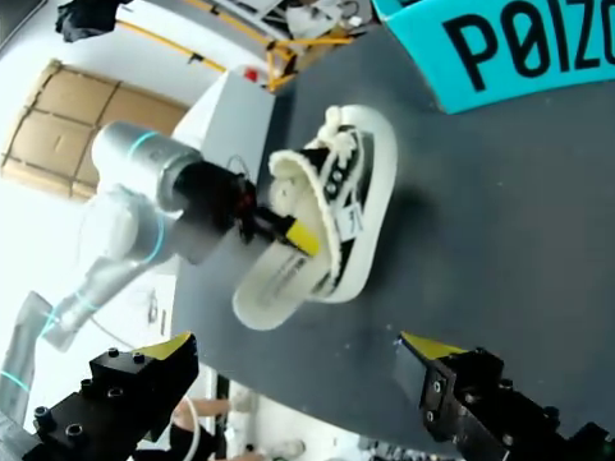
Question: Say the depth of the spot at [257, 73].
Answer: 210.1 centimetres

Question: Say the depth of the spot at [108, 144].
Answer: 32.4 centimetres

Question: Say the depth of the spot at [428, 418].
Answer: 7.0 centimetres

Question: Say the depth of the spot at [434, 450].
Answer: 18.3 centimetres

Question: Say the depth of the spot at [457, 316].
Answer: 22.3 centimetres

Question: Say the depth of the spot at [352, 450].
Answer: 83.4 centimetres

